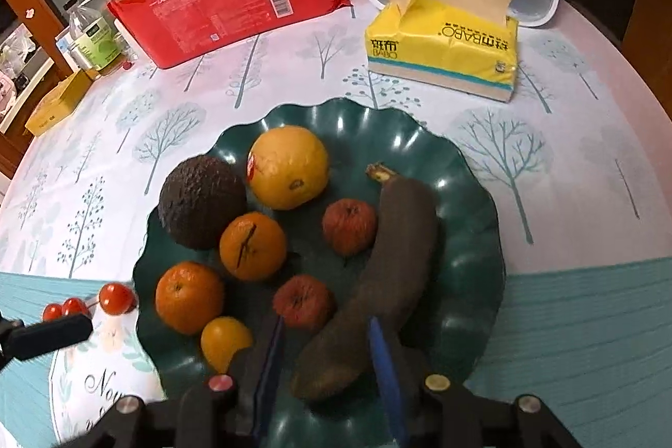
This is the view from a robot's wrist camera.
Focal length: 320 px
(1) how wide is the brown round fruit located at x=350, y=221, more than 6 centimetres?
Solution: no
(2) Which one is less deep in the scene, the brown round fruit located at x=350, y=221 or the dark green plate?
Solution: the dark green plate
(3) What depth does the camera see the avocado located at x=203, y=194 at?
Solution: 17.5 centimetres
